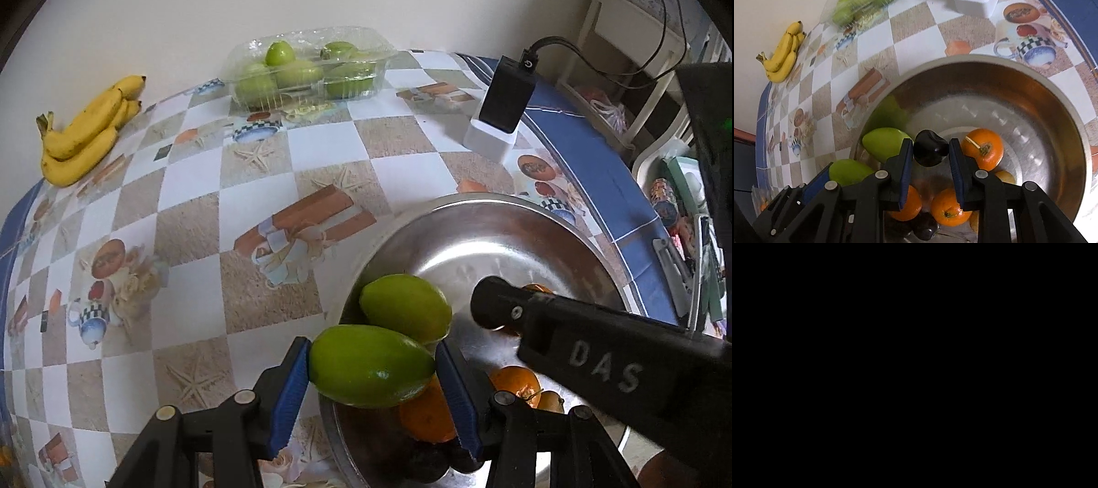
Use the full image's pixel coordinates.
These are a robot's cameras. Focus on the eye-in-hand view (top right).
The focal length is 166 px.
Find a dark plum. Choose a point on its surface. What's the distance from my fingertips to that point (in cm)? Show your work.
Where the fingertips would meet: at (930, 146), depth ≈ 12.9 cm
Dark plum: at (931, 152), depth ≈ 11.7 cm
Forward = object depth - fingertip depth = 11.7 - 12.9 = -1.2 cm
Right of the fingertips ≈ 0.1 cm
Down from the fingertips ≈ 0.1 cm
Distance = √(forward² + right² + down²) = √((-1.2)² + 0.1² + 0.1²) = 1.2 cm
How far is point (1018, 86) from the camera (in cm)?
13.2
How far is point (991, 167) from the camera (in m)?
0.119
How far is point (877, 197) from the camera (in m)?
0.062
